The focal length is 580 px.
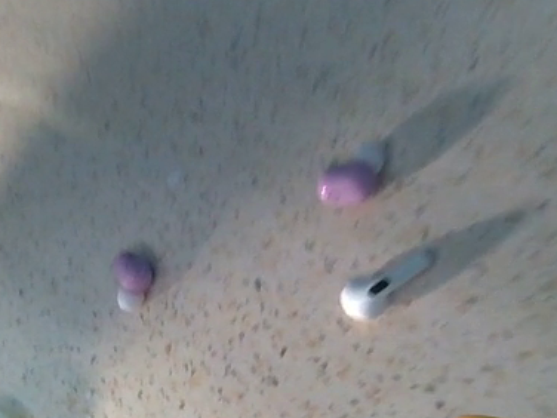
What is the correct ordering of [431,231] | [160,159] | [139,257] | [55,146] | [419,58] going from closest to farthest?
[431,231] < [419,58] < [139,257] < [160,159] < [55,146]

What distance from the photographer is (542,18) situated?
0.210 meters

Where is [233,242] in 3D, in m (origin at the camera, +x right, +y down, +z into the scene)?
(-0.020, 0.014, 0.249)

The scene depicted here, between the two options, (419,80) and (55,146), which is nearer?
(419,80)

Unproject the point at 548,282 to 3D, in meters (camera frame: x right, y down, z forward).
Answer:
(0.082, 0.023, 0.186)

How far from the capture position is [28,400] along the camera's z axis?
285 millimetres

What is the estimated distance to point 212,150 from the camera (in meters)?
0.269

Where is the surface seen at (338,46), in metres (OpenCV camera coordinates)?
(0.024, -0.068, 0.249)

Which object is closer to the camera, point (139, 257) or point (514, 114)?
point (514, 114)

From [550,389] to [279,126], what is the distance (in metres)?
0.141

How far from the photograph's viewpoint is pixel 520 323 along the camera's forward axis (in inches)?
7.34

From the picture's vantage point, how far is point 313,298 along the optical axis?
22.3 cm

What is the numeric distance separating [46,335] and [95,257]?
5.1cm

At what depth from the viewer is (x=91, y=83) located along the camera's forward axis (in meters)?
0.329

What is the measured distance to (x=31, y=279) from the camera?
0.310m

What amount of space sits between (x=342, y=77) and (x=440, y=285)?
9.4 cm

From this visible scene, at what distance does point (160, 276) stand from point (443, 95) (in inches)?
5.58

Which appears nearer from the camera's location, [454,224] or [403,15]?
[454,224]

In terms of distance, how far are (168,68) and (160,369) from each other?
0.152 m

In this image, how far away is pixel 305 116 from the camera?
248 mm

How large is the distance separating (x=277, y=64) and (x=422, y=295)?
0.122 meters

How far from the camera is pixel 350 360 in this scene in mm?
209

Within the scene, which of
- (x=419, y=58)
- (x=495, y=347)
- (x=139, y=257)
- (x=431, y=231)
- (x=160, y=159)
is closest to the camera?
(x=495, y=347)
